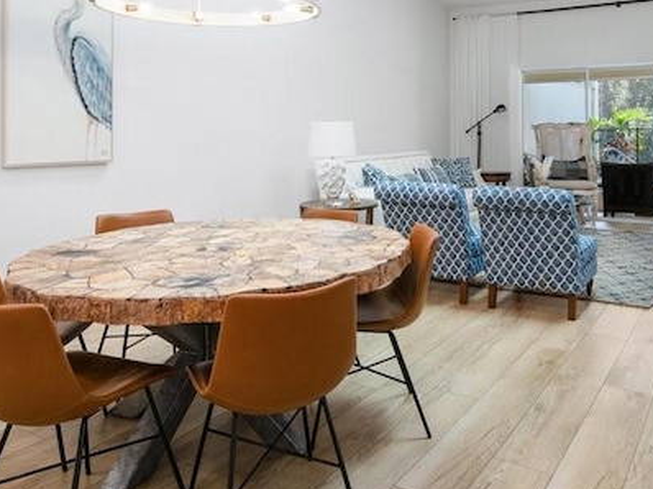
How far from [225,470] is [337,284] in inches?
38.5

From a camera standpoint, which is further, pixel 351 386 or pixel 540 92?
pixel 540 92

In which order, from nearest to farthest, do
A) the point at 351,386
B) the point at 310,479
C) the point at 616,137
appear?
the point at 310,479
the point at 351,386
the point at 616,137

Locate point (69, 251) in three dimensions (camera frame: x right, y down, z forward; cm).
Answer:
(-93, 2, 230)

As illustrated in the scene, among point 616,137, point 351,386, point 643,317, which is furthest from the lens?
point 616,137

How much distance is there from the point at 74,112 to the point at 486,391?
283cm

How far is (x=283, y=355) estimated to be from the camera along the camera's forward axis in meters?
1.60

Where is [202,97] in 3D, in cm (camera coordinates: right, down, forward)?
(-91, -109, 451)

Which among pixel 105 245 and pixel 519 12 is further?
pixel 519 12

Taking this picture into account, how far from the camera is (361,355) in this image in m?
3.33

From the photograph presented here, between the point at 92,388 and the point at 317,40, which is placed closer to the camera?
the point at 92,388

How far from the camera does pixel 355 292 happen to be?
169 centimetres

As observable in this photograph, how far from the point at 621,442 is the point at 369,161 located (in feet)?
14.7

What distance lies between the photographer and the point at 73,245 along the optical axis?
7.95 ft

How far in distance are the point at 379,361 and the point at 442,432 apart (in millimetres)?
670

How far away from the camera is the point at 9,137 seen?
3.41 m

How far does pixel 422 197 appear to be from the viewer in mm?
4038

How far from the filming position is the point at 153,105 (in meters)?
4.19

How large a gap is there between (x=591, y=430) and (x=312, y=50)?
4.32 meters

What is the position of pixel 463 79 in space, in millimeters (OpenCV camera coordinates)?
(1995, -2399, 8472)

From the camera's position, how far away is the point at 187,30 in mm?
4341

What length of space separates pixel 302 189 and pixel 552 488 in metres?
3.93

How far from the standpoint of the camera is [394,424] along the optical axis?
8.16 ft
